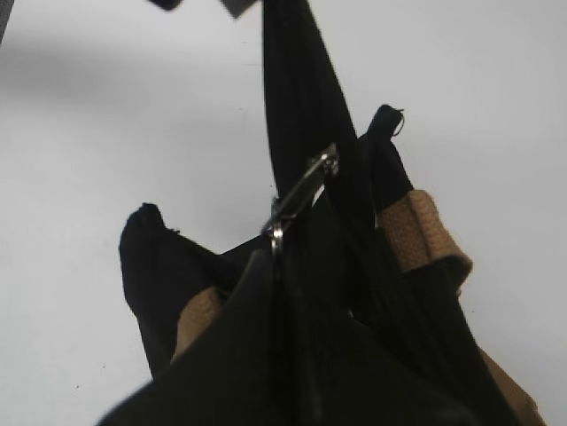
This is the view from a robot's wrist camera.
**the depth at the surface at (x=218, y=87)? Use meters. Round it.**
0.40 meters.

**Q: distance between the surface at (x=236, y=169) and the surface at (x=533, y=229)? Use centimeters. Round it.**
26 centimeters.

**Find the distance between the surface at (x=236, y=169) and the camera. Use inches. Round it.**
15 inches.

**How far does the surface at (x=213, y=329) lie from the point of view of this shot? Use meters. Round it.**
0.08 meters.

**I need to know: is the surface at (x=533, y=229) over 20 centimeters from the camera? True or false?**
True.

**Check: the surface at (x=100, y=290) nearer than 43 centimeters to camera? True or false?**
True.

